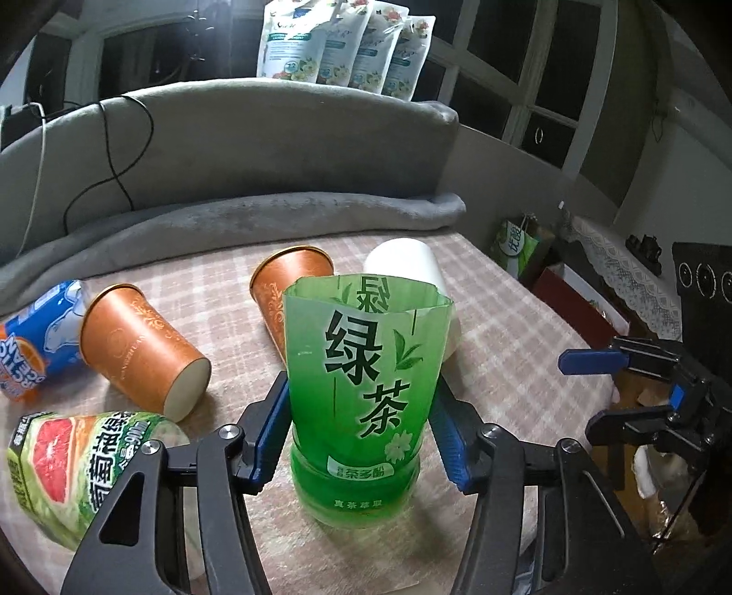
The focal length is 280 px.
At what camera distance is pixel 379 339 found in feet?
0.25

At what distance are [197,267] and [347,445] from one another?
0.27m

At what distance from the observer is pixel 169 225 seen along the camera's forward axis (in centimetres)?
24.9

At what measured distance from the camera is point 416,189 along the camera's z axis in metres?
0.46

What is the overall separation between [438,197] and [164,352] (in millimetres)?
460

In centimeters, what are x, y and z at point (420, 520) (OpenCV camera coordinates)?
(3.6, 13.2, 13.3)

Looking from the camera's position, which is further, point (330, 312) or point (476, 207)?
point (476, 207)

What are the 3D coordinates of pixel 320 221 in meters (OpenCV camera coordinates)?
(-0.052, -0.105, 0.344)

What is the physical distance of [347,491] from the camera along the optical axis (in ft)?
0.31

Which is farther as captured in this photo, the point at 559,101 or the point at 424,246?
the point at 559,101

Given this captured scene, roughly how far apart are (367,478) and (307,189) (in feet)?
1.17

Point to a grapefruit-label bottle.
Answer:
(78, 467)

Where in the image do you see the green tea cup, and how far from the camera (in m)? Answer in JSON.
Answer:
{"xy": [362, 403], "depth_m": 0.082}

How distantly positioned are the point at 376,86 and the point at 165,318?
0.49m

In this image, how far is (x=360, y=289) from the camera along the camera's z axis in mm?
118

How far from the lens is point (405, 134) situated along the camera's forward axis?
0.37 m

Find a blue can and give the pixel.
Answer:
(37, 339)

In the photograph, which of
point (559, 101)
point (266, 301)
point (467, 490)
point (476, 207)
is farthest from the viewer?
point (559, 101)

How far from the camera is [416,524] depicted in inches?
5.14

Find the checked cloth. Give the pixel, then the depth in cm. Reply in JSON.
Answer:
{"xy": [503, 348], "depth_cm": 26.5}

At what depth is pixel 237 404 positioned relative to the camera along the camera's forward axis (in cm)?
17.3
